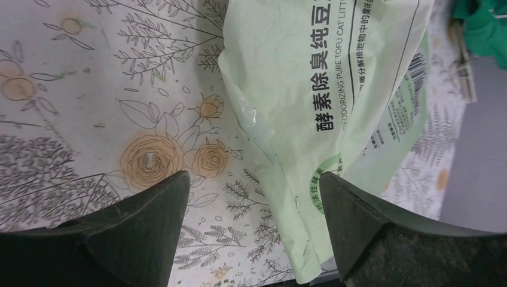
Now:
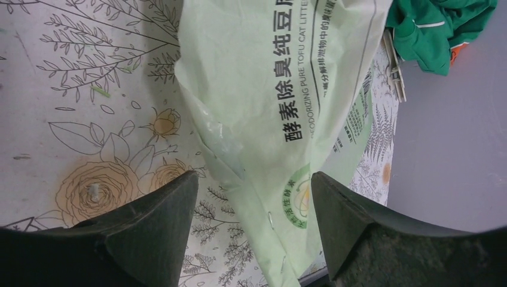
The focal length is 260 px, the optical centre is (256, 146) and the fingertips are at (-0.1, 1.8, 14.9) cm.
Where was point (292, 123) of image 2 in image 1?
[324, 114]
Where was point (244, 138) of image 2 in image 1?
[276, 124]
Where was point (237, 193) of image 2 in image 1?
[267, 176]
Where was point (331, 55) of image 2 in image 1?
[370, 48]
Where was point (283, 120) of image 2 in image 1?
[316, 110]
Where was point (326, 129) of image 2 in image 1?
[361, 122]
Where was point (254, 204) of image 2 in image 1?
[282, 188]
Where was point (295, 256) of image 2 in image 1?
[319, 242]
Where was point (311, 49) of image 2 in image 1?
[350, 43]
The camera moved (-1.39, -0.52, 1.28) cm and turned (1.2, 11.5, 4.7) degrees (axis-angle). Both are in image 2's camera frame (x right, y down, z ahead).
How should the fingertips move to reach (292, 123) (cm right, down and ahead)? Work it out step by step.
Same point in image 1: (324, 114)
Lens distortion: small
With the camera's turn undone = (324, 114) rotated by (-1.2, -11.5, -4.7) degrees = (268, 117)
Parallax in x = 268 − 292 = -24 px
Pixels from centre = 268 − 256 = 12 px
Depth = (focal length × move right − pixels from centre × move ahead) ÷ parallax = (260 × (-1.39) − 12 × 1.28) ÷ (-24) = (-361.4 − 15.36) ÷ (-24) = -376.76 ÷ (-24) = 15.7 cm
Right of the camera = (x − centre x) × depth ÷ focal length = (292 − 256) × 15.7 ÷ 260 = 2.2 cm
Down from the camera = (y − centre y) × depth ÷ focal length = (123 − 146) × 15.7 ÷ 260 = -1.4 cm
From the fingertips = (right, down, depth) − fingertips = (2.2, -1.4, 15.7) − (-0.1, 1.8, 14.9) = (2.3, -3.2, 0.8) cm
If I closed now, would that point be between the fingertips? no
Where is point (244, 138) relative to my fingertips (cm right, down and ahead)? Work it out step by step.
Same point in image 1: (276, 124)
Lens distortion: small
With the camera's turn undone = (276, 124) rotated by (-1.2, -11.5, -4.7) degrees = (222, 130)
Parallax in x = 222 − 244 = -22 px
Pixels from centre = 222 − 256 = -34 px
Depth = (focal length × move right − pixels from centre × move ahead) ÷ parallax = (260 × (-1.39) − (-34) × 1.28) ÷ (-22) = (-361.4 − (-43.52)) ÷ (-22) = -317.88 ÷ (-22) = 14.4 cm
Right of the camera = (x − centre x) × depth ÷ focal length = (244 − 256) × 14.4 ÷ 260 = -0.7 cm
Down from the camera = (y − centre y) × depth ÷ focal length = (138 − 146) × 14.4 ÷ 260 = -0.4 cm
From the fingertips = (right, down, depth) − fingertips = (-0.7, -0.4, 14.4) − (-0.1, 1.8, 14.9) = (-0.6, -2.2, -0.5) cm
If I closed now, would that point be between the fingertips? maybe
